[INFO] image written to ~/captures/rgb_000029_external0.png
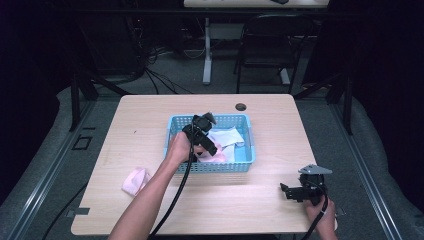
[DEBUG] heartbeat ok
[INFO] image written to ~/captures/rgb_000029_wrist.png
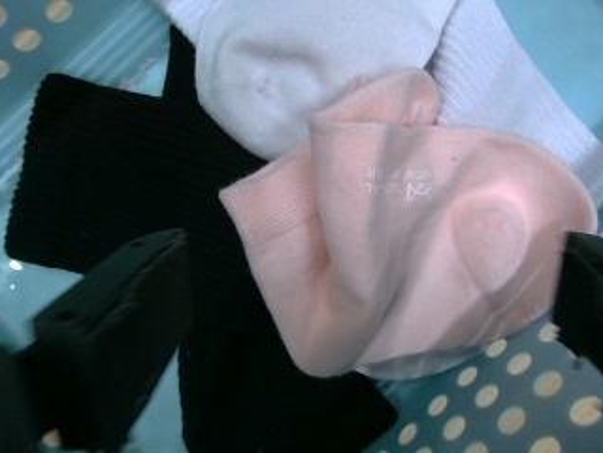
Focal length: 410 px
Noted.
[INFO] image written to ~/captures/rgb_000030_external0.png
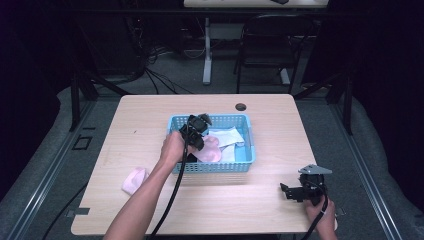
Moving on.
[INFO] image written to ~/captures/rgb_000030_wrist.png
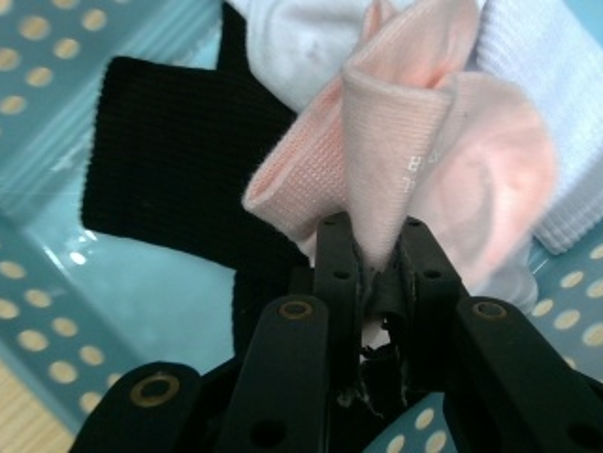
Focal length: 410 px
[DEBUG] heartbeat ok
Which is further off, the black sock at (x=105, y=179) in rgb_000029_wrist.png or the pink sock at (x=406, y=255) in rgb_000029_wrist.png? The black sock.
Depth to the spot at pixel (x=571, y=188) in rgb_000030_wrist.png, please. 15.2 centimetres.
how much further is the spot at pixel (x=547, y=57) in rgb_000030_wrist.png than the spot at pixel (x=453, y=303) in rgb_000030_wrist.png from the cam 7.2 centimetres.
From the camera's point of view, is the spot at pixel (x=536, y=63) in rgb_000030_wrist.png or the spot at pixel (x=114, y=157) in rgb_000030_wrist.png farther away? The spot at pixel (x=114, y=157) in rgb_000030_wrist.png.
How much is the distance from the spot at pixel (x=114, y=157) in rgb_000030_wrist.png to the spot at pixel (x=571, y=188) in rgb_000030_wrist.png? 18.2 centimetres.
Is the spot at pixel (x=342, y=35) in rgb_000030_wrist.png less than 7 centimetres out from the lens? No.
